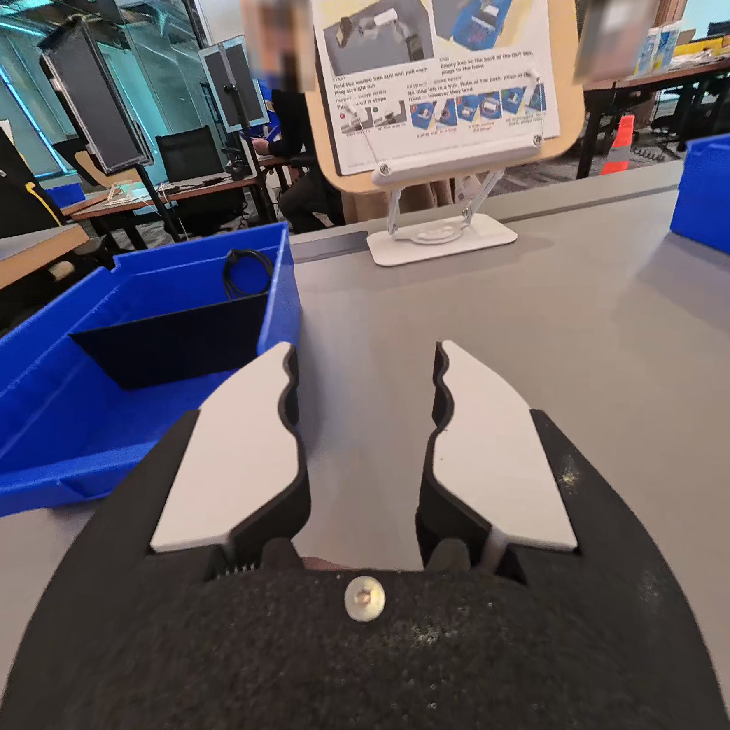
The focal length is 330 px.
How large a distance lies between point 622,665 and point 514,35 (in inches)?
23.06

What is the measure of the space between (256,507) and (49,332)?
0.344m

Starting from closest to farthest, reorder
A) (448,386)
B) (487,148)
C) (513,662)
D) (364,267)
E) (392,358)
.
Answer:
1. (513,662)
2. (448,386)
3. (392,358)
4. (487,148)
5. (364,267)

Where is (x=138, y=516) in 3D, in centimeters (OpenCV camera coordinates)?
(-4.4, 2.9, 6.4)

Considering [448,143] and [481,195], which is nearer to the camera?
[448,143]

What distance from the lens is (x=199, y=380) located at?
1.145 feet

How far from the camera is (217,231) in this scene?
274.9 centimetres

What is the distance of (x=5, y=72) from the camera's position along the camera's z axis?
4.742 metres

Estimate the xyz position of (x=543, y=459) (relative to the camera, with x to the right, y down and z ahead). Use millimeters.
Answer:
(41, 22, 75)

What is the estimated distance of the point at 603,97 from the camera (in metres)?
2.166

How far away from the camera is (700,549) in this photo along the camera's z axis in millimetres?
163

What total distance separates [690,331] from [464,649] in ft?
1.219

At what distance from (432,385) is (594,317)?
18.5 cm

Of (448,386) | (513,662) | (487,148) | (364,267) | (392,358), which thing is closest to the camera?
(513,662)

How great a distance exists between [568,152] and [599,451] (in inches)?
208.00

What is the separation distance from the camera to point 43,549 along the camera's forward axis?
22.6 centimetres

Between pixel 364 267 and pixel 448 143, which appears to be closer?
pixel 448 143

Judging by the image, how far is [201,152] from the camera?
2639 mm

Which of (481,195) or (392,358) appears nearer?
(392,358)

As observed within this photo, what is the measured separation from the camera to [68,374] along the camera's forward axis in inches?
11.69

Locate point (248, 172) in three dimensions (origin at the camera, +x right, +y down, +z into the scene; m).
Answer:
(-0.774, -1.278, 2.226)

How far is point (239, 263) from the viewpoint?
415 millimetres

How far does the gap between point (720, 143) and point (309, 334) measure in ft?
1.763
